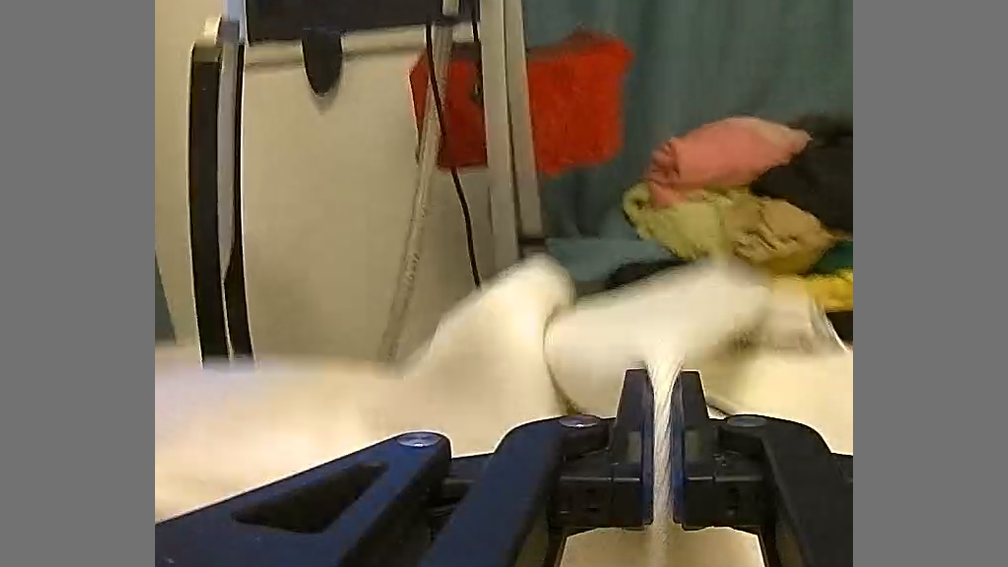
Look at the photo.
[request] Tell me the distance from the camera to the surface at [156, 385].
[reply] Around 0.56m.
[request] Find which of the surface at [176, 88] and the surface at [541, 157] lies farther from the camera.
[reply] The surface at [176, 88].
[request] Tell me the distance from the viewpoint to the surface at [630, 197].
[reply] Around 1.40m.
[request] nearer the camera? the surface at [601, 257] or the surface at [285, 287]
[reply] The surface at [601, 257].
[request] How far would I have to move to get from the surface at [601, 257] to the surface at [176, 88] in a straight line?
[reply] Around 1.11m.
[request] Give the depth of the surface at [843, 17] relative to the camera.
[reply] Around 1.34m.
